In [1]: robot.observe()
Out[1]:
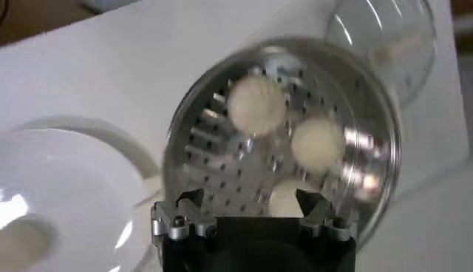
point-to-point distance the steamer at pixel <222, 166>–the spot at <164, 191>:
86 mm
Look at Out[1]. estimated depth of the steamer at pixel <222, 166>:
331 mm
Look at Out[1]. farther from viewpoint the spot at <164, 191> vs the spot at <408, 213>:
the spot at <408, 213>
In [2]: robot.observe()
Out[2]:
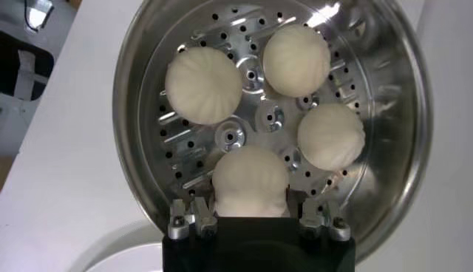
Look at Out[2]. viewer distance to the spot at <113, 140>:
379 mm
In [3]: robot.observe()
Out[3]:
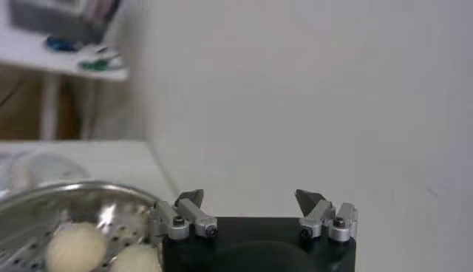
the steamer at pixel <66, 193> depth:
388 mm
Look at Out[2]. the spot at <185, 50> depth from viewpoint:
239 mm
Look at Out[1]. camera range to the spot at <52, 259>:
427 mm
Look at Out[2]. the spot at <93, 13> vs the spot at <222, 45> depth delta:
107 mm
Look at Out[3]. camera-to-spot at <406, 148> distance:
311 mm
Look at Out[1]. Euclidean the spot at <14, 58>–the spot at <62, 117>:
106 mm
